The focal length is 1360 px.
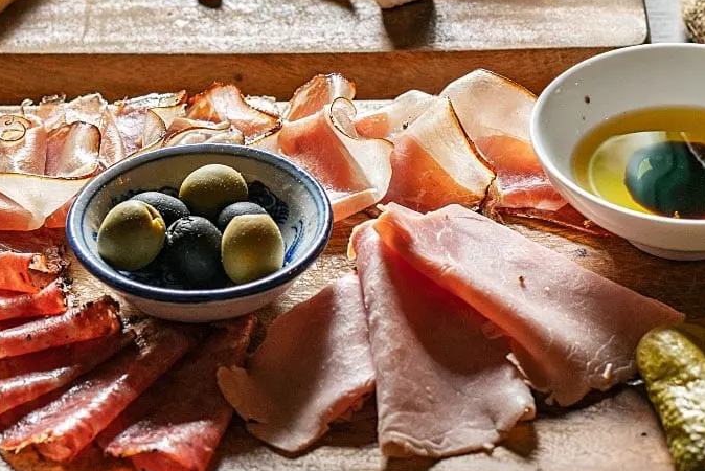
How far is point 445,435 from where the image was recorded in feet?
4.98

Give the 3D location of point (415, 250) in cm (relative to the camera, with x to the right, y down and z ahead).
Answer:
(8, 2, 166)

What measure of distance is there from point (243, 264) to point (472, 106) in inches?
20.1

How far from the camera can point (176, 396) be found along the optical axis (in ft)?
5.13

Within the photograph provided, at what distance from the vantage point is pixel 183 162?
172 centimetres

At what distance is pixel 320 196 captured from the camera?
1.66 meters

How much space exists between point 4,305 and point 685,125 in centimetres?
94

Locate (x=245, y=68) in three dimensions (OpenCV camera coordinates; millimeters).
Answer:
(-171, -265, 2164)

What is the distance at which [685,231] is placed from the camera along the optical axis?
1.64 m

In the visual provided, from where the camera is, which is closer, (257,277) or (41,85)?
(257,277)

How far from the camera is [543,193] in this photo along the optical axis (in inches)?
72.2

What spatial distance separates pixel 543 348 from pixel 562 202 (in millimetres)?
316

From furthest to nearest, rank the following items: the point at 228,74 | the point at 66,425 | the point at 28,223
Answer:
1. the point at 228,74
2. the point at 28,223
3. the point at 66,425

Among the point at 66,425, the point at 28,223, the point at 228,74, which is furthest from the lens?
the point at 228,74

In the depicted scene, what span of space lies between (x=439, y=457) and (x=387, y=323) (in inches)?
7.1

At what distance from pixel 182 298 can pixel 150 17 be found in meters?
0.83

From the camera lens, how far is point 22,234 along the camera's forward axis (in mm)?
1803

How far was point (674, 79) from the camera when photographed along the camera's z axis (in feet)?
6.18

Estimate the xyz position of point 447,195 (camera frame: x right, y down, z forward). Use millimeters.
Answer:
(128, -54, 1841)

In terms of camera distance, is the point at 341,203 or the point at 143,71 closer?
the point at 341,203

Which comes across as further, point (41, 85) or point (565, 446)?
point (41, 85)

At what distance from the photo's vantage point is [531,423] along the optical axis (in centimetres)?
154

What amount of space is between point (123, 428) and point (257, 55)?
804 millimetres
